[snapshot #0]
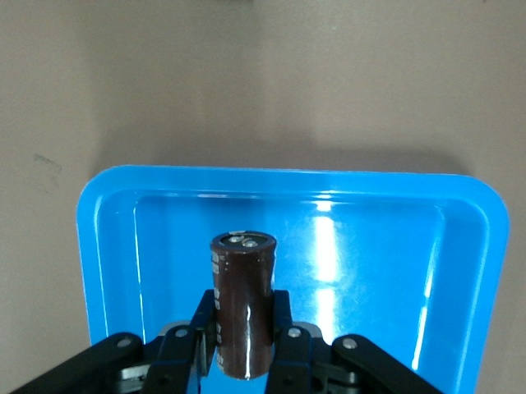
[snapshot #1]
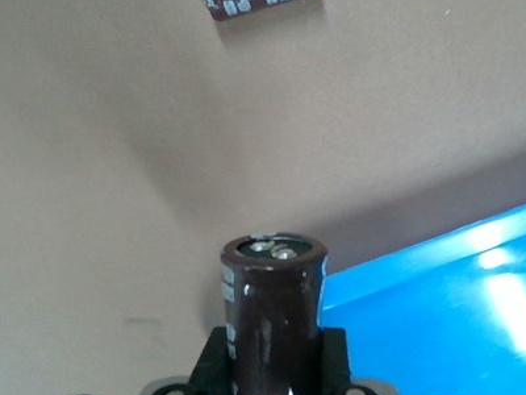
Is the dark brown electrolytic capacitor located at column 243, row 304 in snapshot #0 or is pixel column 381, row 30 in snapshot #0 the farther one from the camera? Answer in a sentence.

Of the dark brown electrolytic capacitor located at column 243, row 304 in snapshot #0 and pixel column 381, row 30 in snapshot #0, the one sitting further away is pixel column 381, row 30 in snapshot #0.

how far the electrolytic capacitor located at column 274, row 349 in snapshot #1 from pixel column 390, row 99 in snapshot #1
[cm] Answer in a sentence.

The direct distance between the electrolytic capacitor located at column 274, row 349 in snapshot #1 and pixel column 390, row 99 in snapshot #1 works out to 13.3 centimeters.

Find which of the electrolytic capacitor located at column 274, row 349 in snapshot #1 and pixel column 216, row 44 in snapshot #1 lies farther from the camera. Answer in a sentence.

From the camera's viewpoint, the farther of the electrolytic capacitor located at column 274, row 349 in snapshot #1 and pixel column 216, row 44 in snapshot #1 is pixel column 216, row 44 in snapshot #1.

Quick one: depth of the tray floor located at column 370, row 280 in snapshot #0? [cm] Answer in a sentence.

The z-distance from the camera to the tray floor located at column 370, row 280 in snapshot #0 is 23.0 centimeters.

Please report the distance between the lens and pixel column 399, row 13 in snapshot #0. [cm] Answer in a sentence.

The camera sees pixel column 399, row 13 in snapshot #0 at a depth of 19.1 centimeters.

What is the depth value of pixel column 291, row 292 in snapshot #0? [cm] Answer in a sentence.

The distance from the camera to pixel column 291, row 292 in snapshot #0 is 23.4 centimeters.

